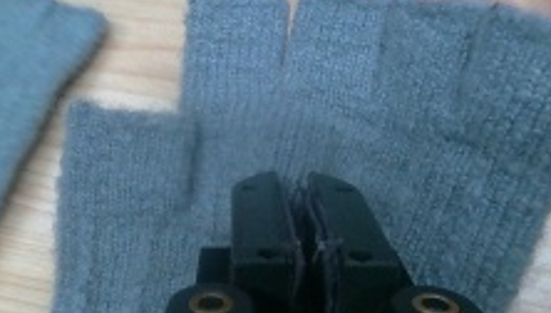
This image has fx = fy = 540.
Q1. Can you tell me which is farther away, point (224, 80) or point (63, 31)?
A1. point (63, 31)

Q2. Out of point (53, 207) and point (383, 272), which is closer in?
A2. point (383, 272)

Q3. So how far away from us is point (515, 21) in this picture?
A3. roughly 10.3 centimetres

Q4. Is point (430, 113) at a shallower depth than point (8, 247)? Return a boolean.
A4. true

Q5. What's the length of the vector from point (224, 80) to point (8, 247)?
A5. roughly 10.6 centimetres

